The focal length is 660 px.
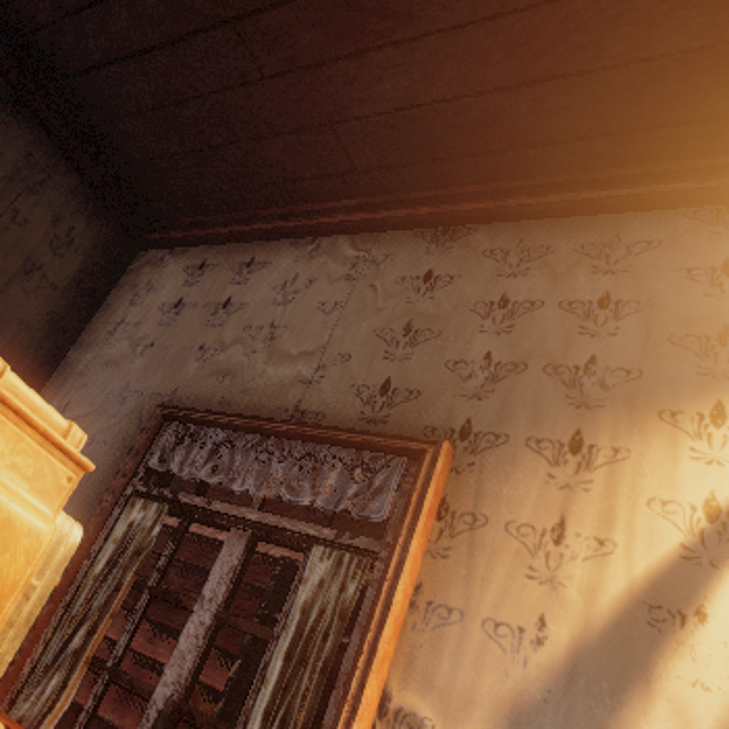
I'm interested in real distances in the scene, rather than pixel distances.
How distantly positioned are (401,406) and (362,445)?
27 centimetres

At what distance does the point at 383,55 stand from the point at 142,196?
218cm

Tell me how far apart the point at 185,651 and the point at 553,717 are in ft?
4.25

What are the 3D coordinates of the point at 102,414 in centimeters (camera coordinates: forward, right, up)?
(359, -148, -28)

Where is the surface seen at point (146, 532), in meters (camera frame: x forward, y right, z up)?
(2.88, -0.97, -0.74)

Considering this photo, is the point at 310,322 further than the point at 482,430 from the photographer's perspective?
Yes

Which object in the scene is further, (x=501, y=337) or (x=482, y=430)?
(x=501, y=337)

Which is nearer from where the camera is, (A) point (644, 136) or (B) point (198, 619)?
(B) point (198, 619)

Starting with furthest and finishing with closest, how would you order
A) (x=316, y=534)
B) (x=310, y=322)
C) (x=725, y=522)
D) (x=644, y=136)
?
(x=310, y=322) > (x=644, y=136) > (x=316, y=534) > (x=725, y=522)

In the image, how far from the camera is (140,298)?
4215 millimetres

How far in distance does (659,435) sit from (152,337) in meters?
2.70

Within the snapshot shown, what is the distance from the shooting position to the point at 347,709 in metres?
2.12

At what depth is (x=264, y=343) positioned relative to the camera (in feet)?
11.3

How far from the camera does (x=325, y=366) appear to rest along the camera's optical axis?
10.5 feet

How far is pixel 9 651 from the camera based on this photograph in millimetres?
1087

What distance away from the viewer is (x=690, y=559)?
7.10ft

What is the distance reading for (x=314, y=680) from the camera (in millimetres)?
2243

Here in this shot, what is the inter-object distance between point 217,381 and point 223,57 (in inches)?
66.3

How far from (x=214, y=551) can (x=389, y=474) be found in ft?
8.36

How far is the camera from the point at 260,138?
12.0 feet

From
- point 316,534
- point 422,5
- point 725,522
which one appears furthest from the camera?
point 422,5

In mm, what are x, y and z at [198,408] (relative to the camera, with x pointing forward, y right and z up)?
(3336, -862, -219)

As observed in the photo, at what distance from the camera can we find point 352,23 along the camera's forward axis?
292 cm
